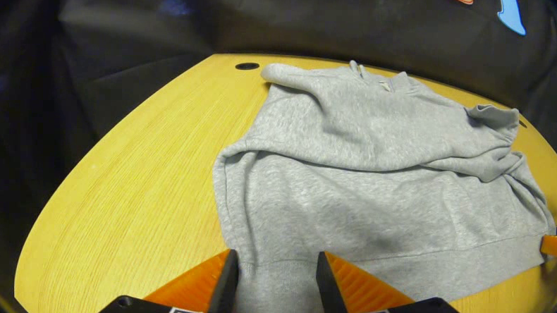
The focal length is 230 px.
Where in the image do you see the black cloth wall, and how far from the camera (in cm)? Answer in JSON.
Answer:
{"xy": [252, 7], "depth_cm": 43.0}

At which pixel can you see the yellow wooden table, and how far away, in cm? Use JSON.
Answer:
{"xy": [139, 190], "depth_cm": 18.8}

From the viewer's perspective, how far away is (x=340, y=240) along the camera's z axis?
0.491 ft

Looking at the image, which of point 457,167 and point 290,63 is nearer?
point 457,167

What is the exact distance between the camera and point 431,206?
6.22 inches

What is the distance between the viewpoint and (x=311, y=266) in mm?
134

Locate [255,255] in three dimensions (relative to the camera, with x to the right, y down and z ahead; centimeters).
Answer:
(-1.6, 7.7, 14.0)

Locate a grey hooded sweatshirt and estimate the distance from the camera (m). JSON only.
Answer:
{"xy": [364, 197], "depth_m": 0.178}

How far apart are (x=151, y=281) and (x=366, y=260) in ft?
0.515

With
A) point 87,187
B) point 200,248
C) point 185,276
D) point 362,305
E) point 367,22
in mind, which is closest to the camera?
point 362,305

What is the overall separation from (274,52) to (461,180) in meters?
0.532

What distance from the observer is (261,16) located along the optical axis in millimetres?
452

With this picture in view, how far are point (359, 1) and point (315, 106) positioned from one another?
1.351ft

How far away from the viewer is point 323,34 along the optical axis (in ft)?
1.576

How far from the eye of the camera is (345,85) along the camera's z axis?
0.254m

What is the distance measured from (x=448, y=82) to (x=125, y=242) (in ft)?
2.533

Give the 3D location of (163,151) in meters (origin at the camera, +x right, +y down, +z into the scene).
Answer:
(-0.131, -0.007, 0.234)

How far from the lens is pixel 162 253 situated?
140 mm

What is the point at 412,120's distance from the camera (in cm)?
25.9

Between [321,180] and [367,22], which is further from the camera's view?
[367,22]
